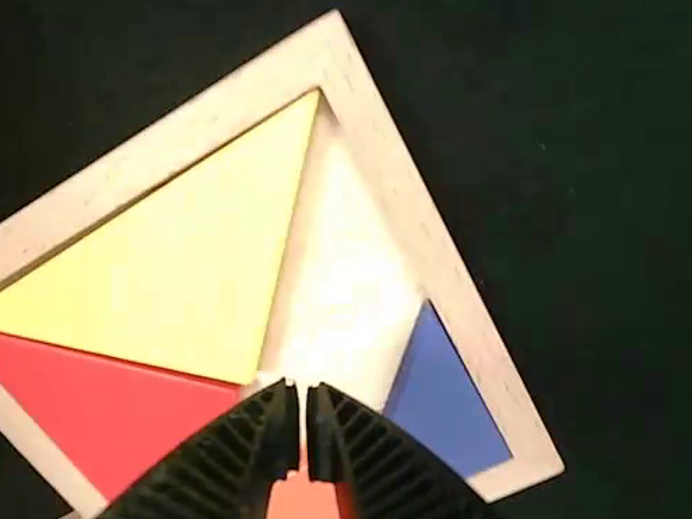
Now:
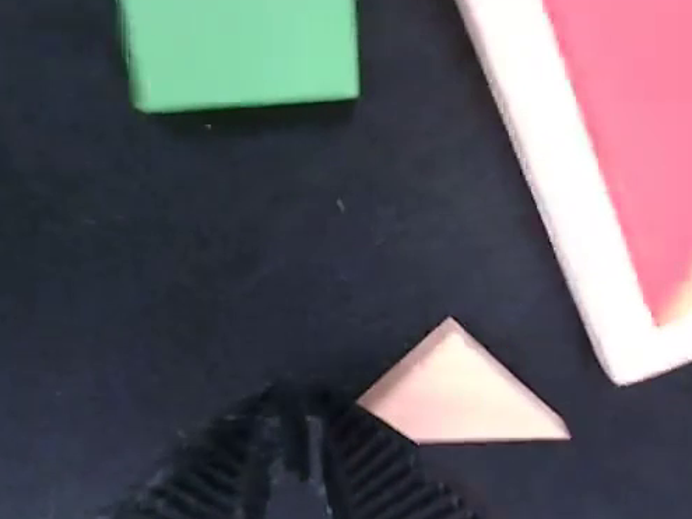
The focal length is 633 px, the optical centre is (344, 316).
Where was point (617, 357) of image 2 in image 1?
out of view
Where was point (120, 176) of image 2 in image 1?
out of view
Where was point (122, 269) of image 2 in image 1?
out of view
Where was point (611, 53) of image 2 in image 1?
[125, 452]
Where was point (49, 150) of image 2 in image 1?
out of view
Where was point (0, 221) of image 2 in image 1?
out of view
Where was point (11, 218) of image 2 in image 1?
out of view
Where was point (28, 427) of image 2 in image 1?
out of view
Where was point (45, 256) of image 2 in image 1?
out of view
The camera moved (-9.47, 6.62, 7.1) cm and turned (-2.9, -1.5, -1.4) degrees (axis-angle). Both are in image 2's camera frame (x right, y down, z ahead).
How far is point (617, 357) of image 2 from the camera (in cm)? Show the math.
In image 1: out of view, so can't triangulate
Depth by eye ≈ 12.1 cm
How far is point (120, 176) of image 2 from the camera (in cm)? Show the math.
In image 1: out of view, so can't triangulate
Depth by eye ≈ 11.5 cm
